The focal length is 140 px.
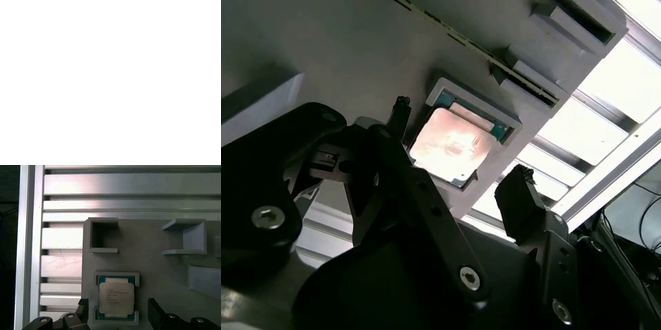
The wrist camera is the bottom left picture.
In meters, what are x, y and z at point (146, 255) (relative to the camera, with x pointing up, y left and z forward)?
(-0.009, -0.049, 0.183)

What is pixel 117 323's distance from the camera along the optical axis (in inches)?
6.67

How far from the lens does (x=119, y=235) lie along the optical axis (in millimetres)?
186

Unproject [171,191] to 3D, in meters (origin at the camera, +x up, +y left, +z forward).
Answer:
(0.081, -0.088, 0.193)

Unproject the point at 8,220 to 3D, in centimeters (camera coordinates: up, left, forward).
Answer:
(22.8, 80.1, 107.0)

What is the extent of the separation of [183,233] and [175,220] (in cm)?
4.5

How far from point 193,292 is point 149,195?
146 mm

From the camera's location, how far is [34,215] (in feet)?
0.654

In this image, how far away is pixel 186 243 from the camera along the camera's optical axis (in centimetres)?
17.5

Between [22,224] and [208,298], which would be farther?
[22,224]

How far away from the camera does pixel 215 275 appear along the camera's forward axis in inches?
5.27

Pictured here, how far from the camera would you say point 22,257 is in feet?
0.643

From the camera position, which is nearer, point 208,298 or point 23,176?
point 208,298

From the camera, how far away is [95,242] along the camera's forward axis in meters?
0.164

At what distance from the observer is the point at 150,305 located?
5.36 inches

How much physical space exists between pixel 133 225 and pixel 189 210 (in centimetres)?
8.4

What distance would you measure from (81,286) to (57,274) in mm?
41

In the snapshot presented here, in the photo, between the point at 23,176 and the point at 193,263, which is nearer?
the point at 193,263

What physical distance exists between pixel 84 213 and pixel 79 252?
0.191 ft

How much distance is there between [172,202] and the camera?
0.634ft

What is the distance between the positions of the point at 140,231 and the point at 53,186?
142 millimetres
